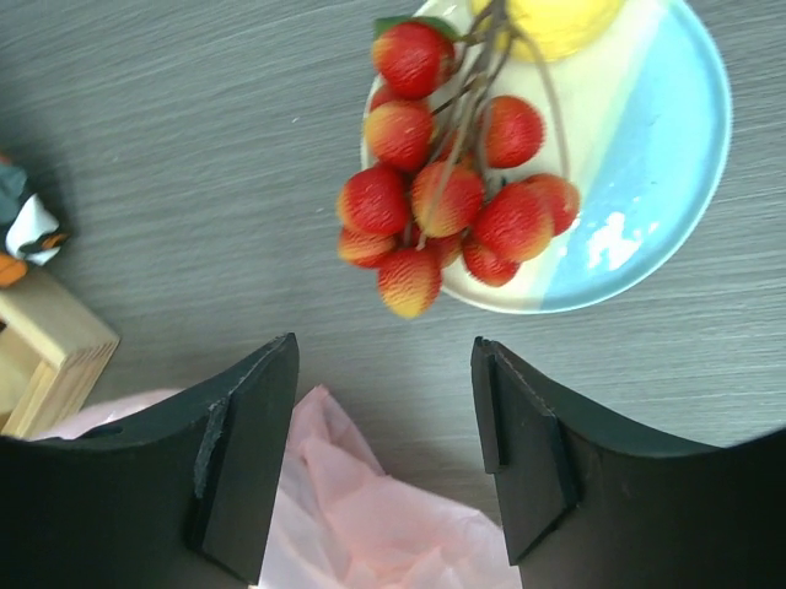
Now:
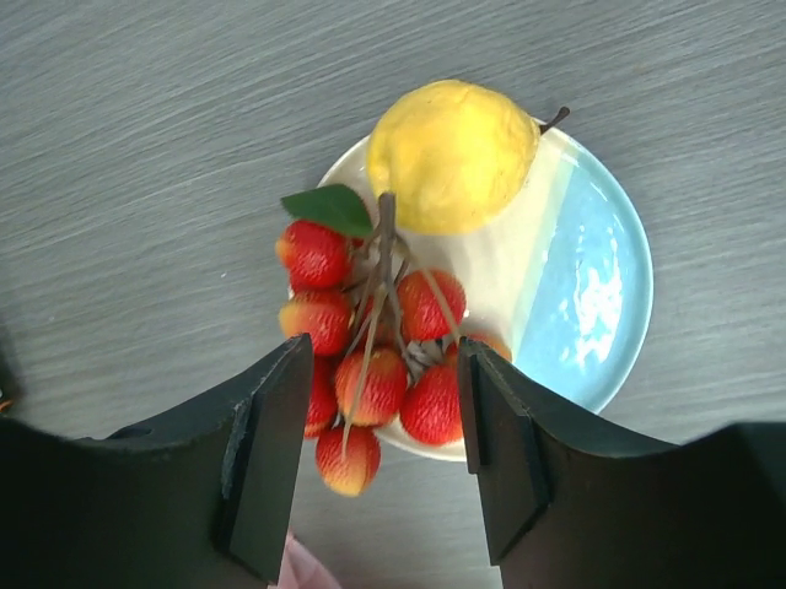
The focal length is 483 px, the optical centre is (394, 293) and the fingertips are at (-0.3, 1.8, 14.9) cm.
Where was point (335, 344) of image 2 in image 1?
[415, 156]
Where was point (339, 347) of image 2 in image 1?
[419, 159]
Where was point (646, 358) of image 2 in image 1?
[708, 224]
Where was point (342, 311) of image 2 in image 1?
[424, 126]
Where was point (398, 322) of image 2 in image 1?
[484, 134]
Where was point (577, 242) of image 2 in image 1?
[657, 97]
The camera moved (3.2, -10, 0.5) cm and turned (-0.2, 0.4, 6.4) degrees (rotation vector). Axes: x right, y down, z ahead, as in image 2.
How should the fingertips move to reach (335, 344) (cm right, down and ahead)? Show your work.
Match in image 1: (415, 156)
Lens distortion: small
Without the rotation = (415, 156) rotated by (0.2, -0.4, -6.4) degrees = (396, 153)
Disparity in y = 153 - 344 = -191 px
Pixels from centre = 153 - 293 = -140 px
Depth = (focal length × move down - pixels from centre × move ahead) / disparity = (483 × (-10) - (-140) × 0.5) / (-191) = (-4830 - (-70)) / (-191) = -4760 / (-191) = 24.9 cm
Right of the camera = (x - centre x) × depth / focal length = (335 - 394) × 24.9 / 483 = -3.0 cm
Down from the camera = (y - centre y) × depth / focal length = (344 - 293) × 24.9 / 483 = 2.6 cm
From the fingertips = (right, down, depth) - fingertips = (-3.0, 2.6, 24.9) - (-0.3, 1.8, 14.9) = (-2.7, 0.8, 10.0) cm
Between the fingers? no
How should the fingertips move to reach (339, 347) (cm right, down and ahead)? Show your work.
Match in image 1: (419, 159)
Lens distortion: small
Without the rotation = (419, 159) rotated by (0.2, -0.4, -6.4) degrees = (400, 155)
Disparity in y = 155 - 347 = -192 px
Pixels from centre = 155 - 293 = -138 px
Depth = (focal length × move down - pixels from centre × move ahead) / disparity = (483 × (-10) - (-138) × 0.5) / (-192) = (-4830 - (-69)) / (-192) = -4761 / (-192) = 24.8 cm
Right of the camera = (x - centre x) × depth / focal length = (339 - 394) × 24.8 / 483 = -2.8 cm
Down from the camera = (y - centre y) × depth / focal length = (347 - 293) × 24.8 / 483 = 2.8 cm
From the fingertips = (right, down, depth) - fingertips = (-2.8, 2.8, 24.8) - (-0.3, 1.8, 14.9) = (-2.5, 1.0, 9.9) cm
Between the fingers? no
